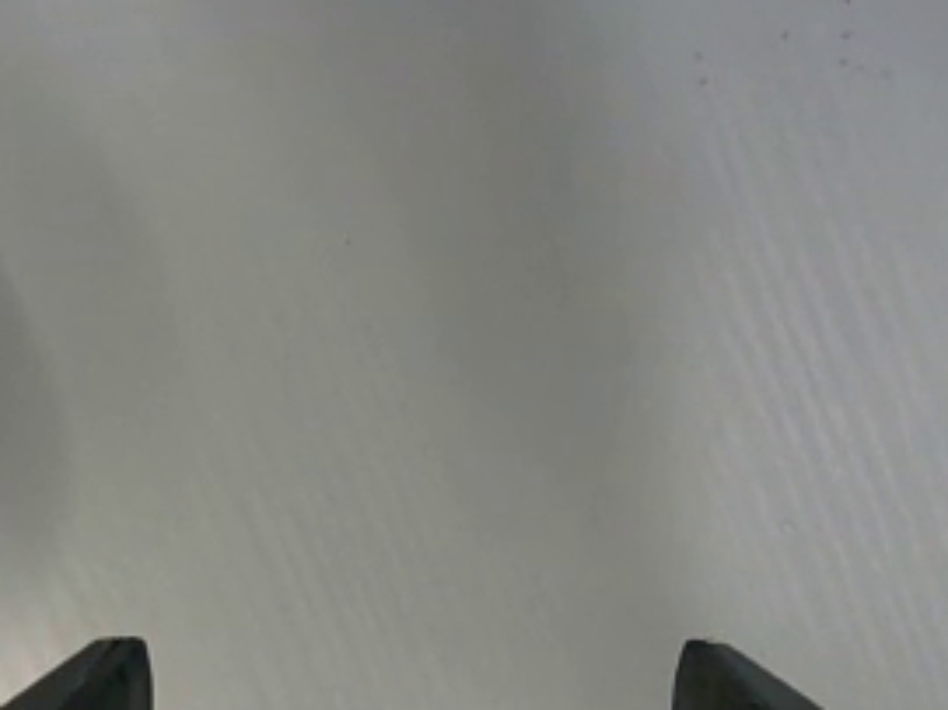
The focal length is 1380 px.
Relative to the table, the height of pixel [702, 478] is 0 mm.
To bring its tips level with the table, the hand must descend 103 mm.
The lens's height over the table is 245 mm.
